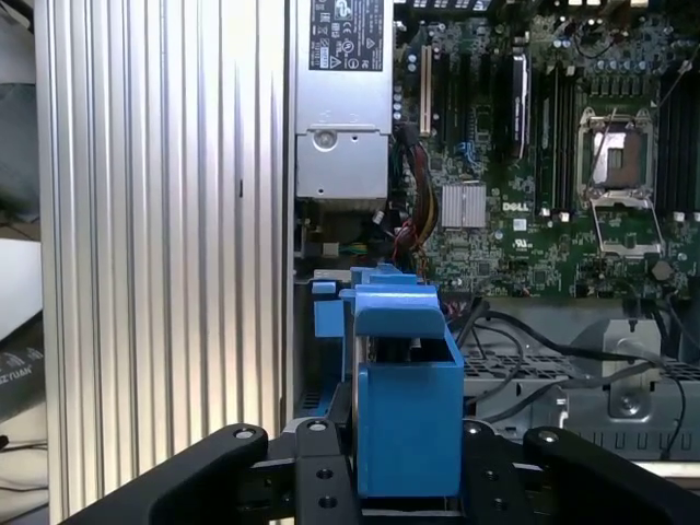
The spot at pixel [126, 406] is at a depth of 47.0 cm.
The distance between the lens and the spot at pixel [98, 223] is 46.3 cm.
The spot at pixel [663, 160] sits 43.7 cm from the camera.
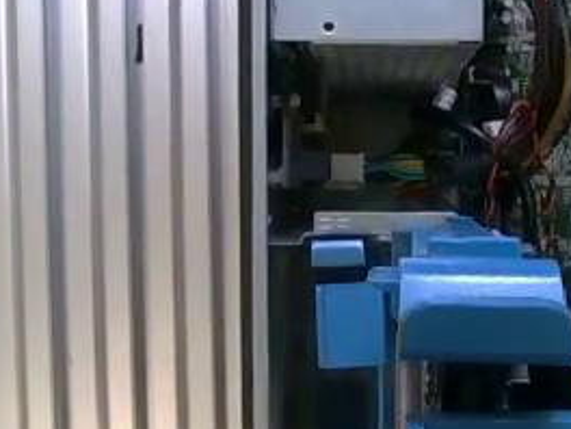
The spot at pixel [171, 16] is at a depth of 42.6 cm.
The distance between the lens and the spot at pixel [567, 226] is 39.0 cm.
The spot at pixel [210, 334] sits 42.6 cm from the camera.
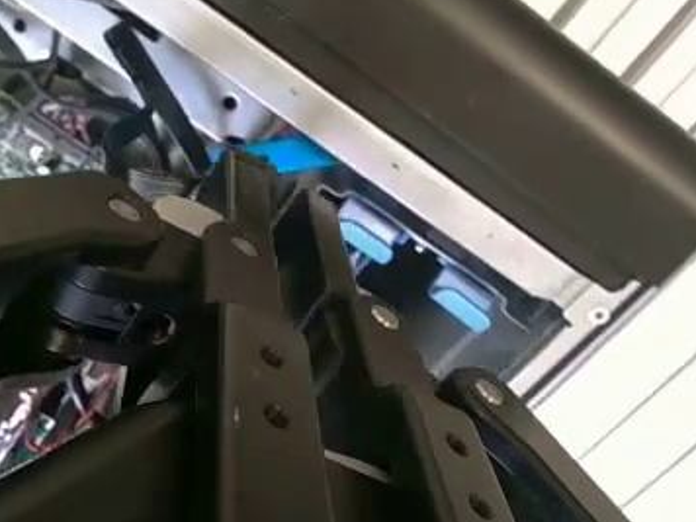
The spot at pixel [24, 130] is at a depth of 32.0 cm.
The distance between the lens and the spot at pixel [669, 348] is 39.2 cm.
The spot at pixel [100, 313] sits 10.3 cm from the camera.
